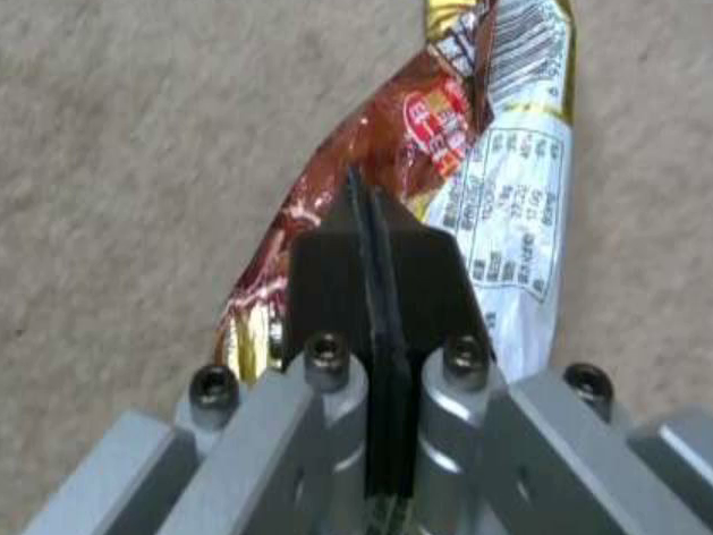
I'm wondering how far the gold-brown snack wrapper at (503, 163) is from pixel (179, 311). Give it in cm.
9.5 cm
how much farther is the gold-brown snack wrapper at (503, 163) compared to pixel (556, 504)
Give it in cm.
7.8 cm
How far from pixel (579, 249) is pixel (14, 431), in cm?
16.5 cm
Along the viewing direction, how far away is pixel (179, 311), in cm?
15.2 cm
